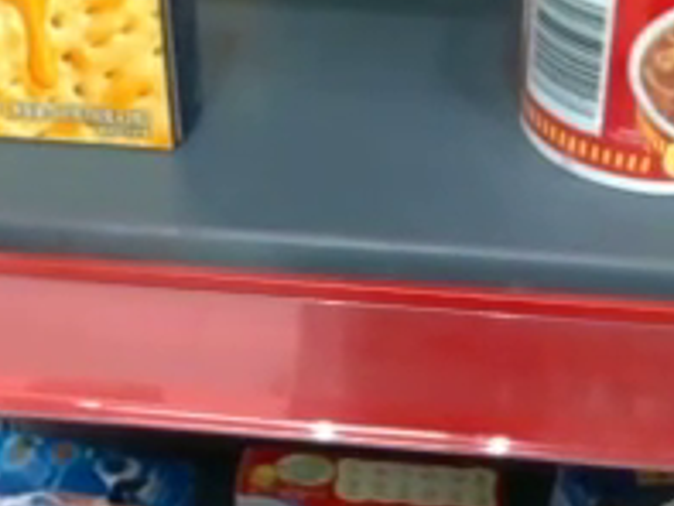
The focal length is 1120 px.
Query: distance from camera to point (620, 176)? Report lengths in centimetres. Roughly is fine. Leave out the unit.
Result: 23
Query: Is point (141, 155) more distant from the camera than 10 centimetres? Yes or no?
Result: yes
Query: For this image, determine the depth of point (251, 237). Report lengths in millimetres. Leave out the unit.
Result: 217
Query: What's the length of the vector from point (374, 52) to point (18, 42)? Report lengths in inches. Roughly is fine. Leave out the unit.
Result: 3
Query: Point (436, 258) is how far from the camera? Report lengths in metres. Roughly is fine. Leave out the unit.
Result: 0.21
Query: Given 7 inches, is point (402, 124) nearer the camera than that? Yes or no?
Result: no
